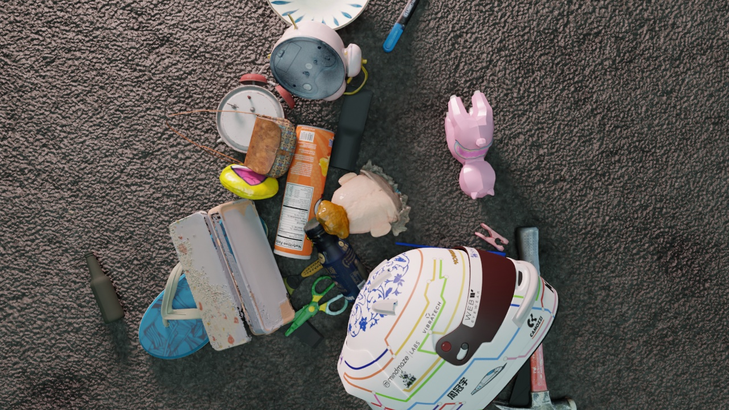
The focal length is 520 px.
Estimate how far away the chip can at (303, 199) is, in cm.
85.6
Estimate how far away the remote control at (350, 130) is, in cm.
87.6
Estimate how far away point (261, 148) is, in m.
0.779
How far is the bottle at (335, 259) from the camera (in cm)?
84.2
